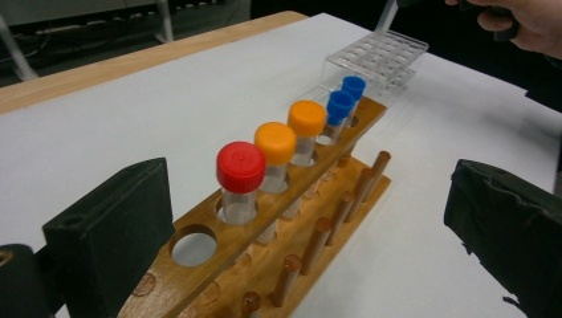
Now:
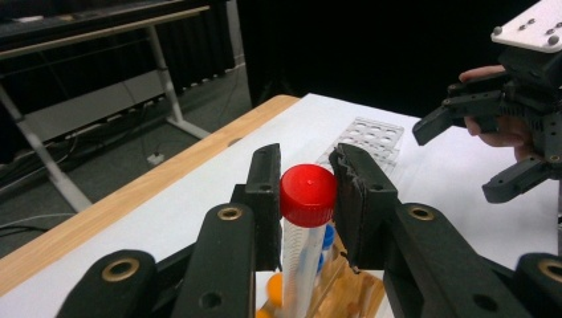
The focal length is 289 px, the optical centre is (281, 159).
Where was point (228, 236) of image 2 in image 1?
on the gripper
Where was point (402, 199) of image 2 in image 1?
[408, 117]
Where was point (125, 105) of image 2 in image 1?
[112, 6]
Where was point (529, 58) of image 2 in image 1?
out of view
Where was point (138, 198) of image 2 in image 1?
[123, 72]
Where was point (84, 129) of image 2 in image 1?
[59, 27]
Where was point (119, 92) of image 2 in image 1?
out of view
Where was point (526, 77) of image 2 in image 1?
out of view
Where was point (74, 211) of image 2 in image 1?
hidden
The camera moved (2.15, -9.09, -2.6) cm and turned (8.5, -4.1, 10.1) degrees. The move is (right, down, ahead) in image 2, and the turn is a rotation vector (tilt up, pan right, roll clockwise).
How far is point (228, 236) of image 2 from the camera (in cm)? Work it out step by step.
In image 1: it moves with the camera, so can't triangulate
Depth by eye ≈ 6.1 cm
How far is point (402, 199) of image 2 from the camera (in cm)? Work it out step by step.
In image 1: (408, 117)
Lens distortion: small
Without the rotation = (408, 117) rotated by (-8.5, 4.1, -10.1) degrees = (425, 136)
Shift in y = 136 - 199 = -63 px
Pixels from centre = 136 - 159 = -23 px
Depth = (focal length × move down - pixels from centre × move ahead) / shift = (289 × (-9.09) - (-23) × (-2.6)) / (-63) = (-2627.01 - 59.8) / (-63) = -2686.81 / (-63) = 42.6 cm
